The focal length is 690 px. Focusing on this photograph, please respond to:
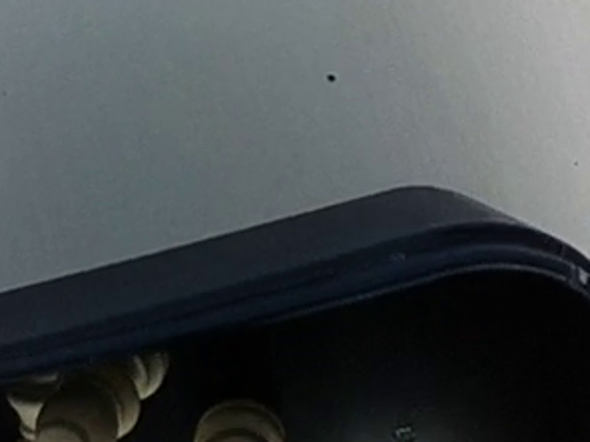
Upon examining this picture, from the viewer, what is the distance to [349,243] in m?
0.084

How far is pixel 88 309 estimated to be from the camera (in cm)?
8.8

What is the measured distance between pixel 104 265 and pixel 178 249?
0.016 meters

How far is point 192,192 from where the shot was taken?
0.428 feet

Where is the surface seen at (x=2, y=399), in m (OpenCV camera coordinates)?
(-0.062, 0.039, 0.135)

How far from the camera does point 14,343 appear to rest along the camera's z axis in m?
0.080

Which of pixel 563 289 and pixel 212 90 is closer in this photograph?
pixel 563 289

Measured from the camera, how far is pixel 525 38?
12.4cm

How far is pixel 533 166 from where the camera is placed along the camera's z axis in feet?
0.418

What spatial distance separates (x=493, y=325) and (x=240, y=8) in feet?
0.255

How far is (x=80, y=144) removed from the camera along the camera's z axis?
130mm

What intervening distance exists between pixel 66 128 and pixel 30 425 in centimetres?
5.9

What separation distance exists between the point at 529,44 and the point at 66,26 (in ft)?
0.298

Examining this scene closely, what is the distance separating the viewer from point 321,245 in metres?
0.088

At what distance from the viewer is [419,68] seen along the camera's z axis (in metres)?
0.126

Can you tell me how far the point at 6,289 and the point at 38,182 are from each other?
0.96 inches

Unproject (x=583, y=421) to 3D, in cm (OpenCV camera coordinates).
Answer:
(4.8, 3.3, 10.5)

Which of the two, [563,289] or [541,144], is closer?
[563,289]

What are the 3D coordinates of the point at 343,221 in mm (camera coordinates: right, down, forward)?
(7, 0, 105)

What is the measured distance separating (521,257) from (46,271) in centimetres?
9.8

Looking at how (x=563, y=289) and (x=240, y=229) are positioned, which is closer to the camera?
(x=563, y=289)
